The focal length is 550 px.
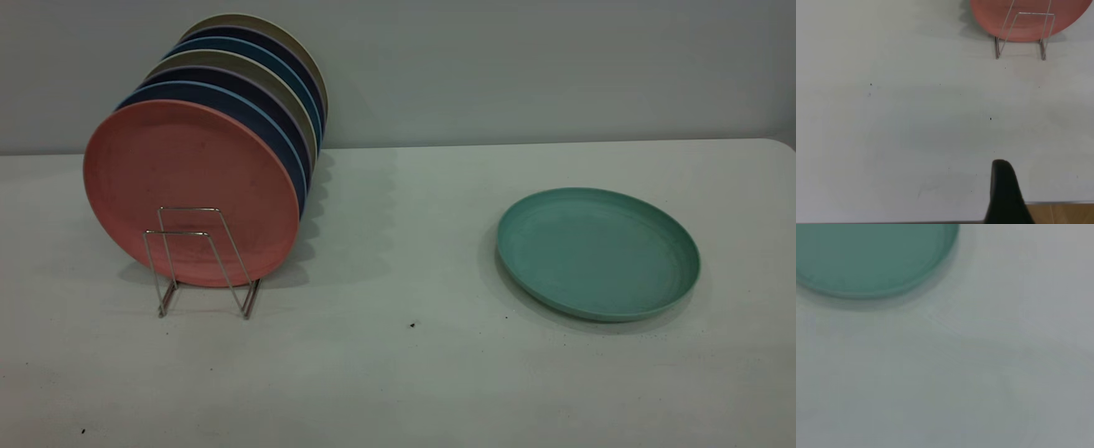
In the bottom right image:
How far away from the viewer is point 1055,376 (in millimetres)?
509

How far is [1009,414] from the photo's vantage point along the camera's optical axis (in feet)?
1.582

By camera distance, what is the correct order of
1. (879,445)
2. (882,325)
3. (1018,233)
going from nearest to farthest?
1. (879,445)
2. (882,325)
3. (1018,233)

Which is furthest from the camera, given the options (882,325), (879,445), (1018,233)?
(1018,233)

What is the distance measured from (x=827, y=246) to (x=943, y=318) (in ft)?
0.469

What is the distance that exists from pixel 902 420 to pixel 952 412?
0.044m

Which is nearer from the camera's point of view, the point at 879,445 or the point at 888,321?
the point at 879,445

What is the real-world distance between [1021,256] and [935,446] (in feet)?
0.769

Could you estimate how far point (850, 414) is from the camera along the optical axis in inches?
18.27

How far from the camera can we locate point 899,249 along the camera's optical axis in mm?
569

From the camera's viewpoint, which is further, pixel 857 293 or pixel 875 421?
pixel 857 293

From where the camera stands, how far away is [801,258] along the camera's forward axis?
547 mm

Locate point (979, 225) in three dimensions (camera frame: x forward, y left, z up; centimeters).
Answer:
(60.5, -3.6, 11.8)

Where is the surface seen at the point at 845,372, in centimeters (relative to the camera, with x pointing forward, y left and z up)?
(48.6, 8.9, -3.2)

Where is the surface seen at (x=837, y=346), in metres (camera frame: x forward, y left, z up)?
(0.500, 0.099, -0.010)

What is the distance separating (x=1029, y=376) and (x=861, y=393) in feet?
0.499

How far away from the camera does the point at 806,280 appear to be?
0.530 m

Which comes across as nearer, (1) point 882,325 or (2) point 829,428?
(2) point 829,428

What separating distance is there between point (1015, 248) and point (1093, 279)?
0.085 metres

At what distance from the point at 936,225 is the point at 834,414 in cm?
24.1

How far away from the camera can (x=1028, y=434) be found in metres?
0.473

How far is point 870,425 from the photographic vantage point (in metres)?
0.460

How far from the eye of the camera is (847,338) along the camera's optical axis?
506mm
